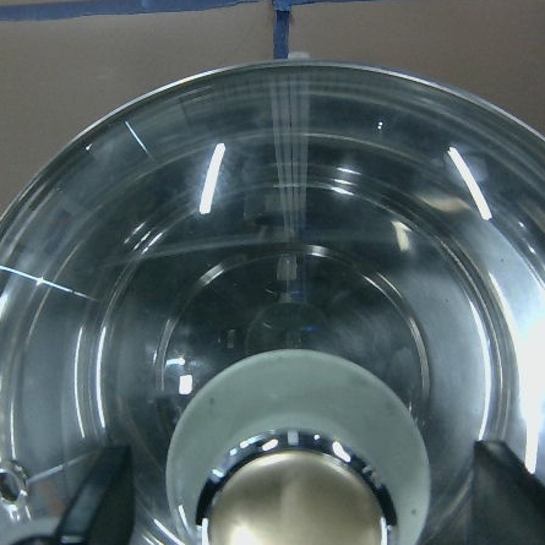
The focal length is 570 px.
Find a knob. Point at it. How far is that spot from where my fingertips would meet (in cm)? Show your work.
Where the fingertips would meet: at (297, 456), depth ≈ 16.0 cm
Knob: at (290, 502), depth ≈ 12.7 cm
Forward = object depth - fingertip depth = 12.7 - 16.0 = -3.3 cm
Right of the fingertips ≈ -0.4 cm
Down from the fingertips ≈ -0.1 cm
Distance = √(forward² + right² + down²) = √((-3.3)² + (-0.4)² + (-0.1)²) = 3.3 cm
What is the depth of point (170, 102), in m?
0.198
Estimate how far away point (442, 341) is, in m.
0.263
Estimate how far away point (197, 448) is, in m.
0.147
